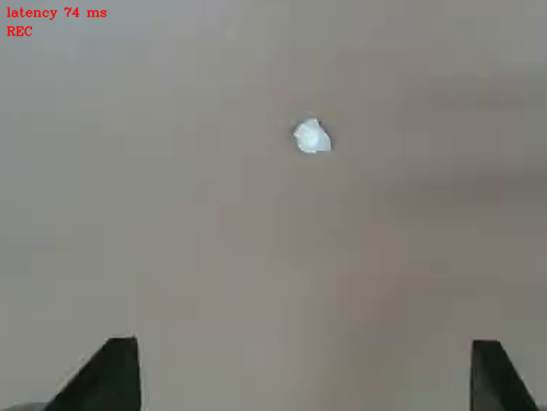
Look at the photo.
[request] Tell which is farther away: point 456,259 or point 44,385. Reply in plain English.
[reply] Of the two, point 456,259 and point 44,385, the farther is point 44,385.
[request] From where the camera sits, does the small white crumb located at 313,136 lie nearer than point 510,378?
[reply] No.
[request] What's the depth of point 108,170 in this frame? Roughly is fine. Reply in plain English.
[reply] Relative to the camera, point 108,170 sits at a depth of 590 mm.
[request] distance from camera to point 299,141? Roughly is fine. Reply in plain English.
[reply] Looking through the camera, point 299,141 is about 560 mm away.
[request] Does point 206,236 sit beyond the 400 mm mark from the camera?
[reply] Yes.
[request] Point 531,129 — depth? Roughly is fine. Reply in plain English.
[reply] The range from the camera to point 531,129 is 534 mm.
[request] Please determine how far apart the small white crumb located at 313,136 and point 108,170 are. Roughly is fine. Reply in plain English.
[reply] Straight-line distance, the small white crumb located at 313,136 to point 108,170: 209 mm.
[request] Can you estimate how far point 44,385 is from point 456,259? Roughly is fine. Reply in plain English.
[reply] In the real scene, point 456,259 and point 44,385 are separated by 474 mm, point to point.
